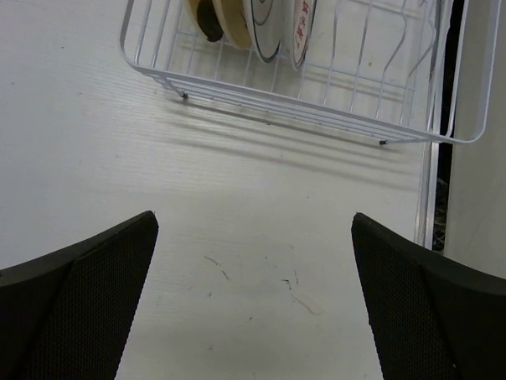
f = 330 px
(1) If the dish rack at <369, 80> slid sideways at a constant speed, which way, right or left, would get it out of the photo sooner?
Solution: right
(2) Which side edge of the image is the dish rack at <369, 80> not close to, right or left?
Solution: left
